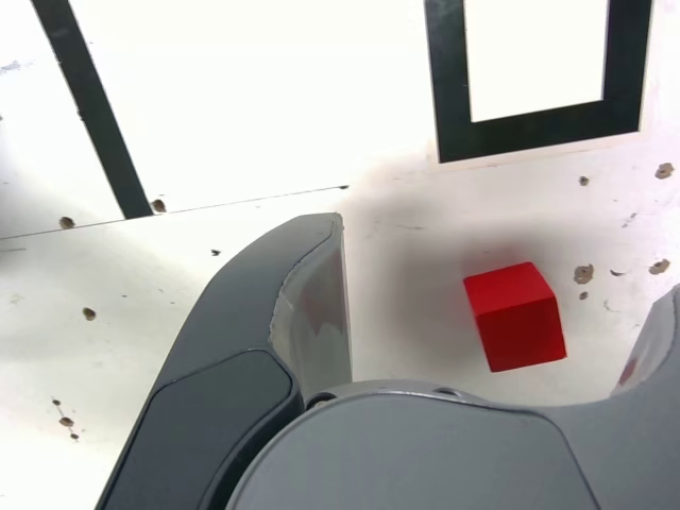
As the crow flies, the red cube at pixel (514, 317) to point (57, 51) is 27 cm.
The z-distance from the camera to point (147, 362) is 30 cm.
The red cube at pixel (514, 317) has a depth from the camera of 21 cm.
Point (57, 51) sits 22 cm from the camera.
